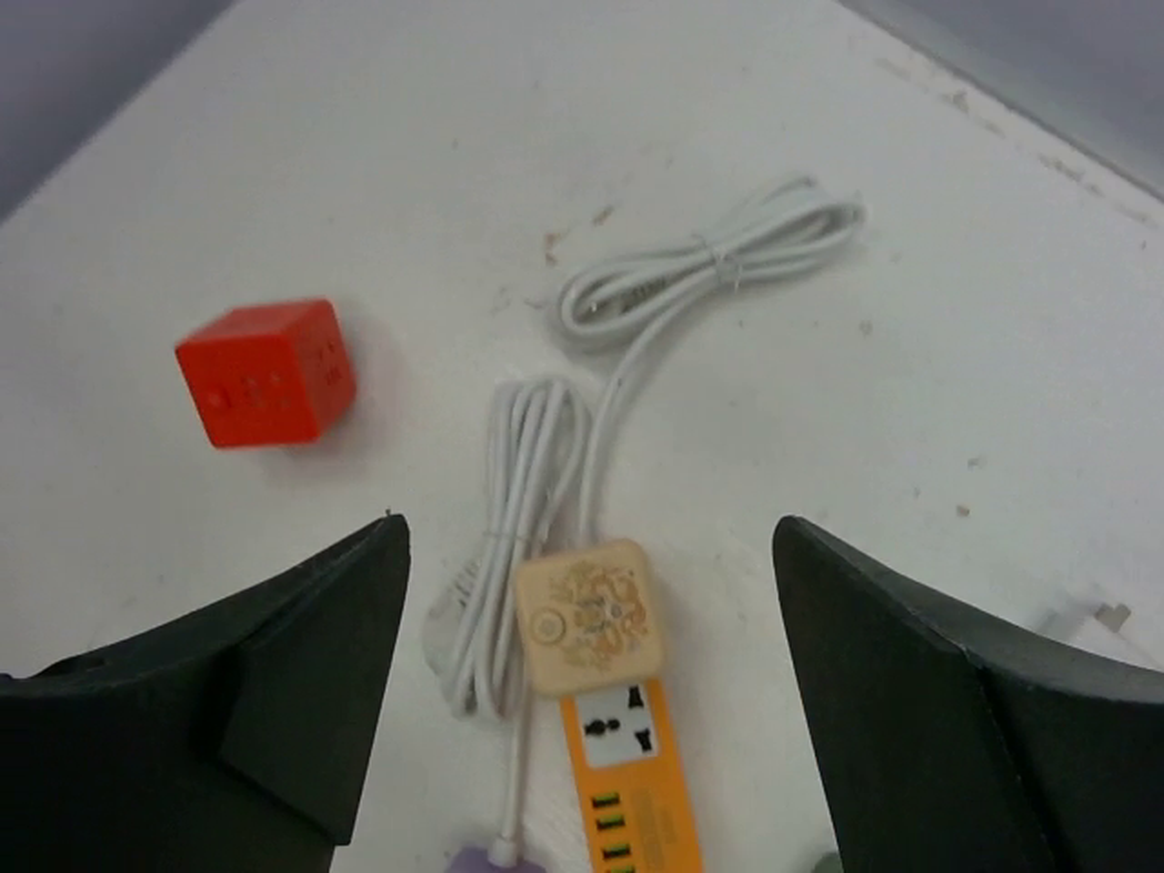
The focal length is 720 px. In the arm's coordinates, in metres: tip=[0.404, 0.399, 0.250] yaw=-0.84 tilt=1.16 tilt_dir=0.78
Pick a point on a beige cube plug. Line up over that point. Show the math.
Beige cube plug: at (588, 610)
Where the gripper would land: (631, 590)
Offset right in the picture ≈ -0.018 m
Offset up in the picture ≈ -0.008 m
Picture right, in the arm's axes = (cos(yaw), sin(yaw)) = (cos(-0.84), sin(-0.84)) = (0.667, -0.745)
Picture up, in the arm's axes = (-sin(yaw), cos(yaw)) = (0.745, 0.667)
Move = offset right × picture right + offset up × picture up = -0.018 × (0.667, -0.745) + (-0.008) × (0.745, 0.667) = (-0.018, 0.008) m
Goal = tip + move = (0.404, 0.399) + (-0.018, 0.008) = (0.386, 0.407) m
Length of the move = √((-0.018)² + 0.008²) = 0.01970 m
Lined up before moving (within 0.02 m)? 0.01970 < 0.02, so yes
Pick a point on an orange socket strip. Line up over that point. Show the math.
Orange socket strip: at (621, 735)
Where the gripper would land: (631, 590)
Offset right in the picture ≈ -0.009 m
Offset up in the picture ≈ -0.061 m
Picture right, in the arm's axes = (cos(yaw), sin(yaw)) = (cos(-0.84), sin(-0.84)) = (0.667, -0.745)
Picture up, in the arm's axes = (-sin(yaw), cos(yaw)) = (0.745, 0.667)
Move = offset right × picture right + offset up × picture up = -0.009 × (0.667, -0.745) + (-0.061) × (0.745, 0.667) = (-0.051, -0.034) m
Goal = tip + move = (0.404, 0.399) + (-0.051, -0.034) = (0.353, 0.365) m
Length of the move = √((-0.051)² + (-0.034)²) = 0.061 m
Lined up before moving (within 0.02 m)? 0.061 ≥ 0.02, so no
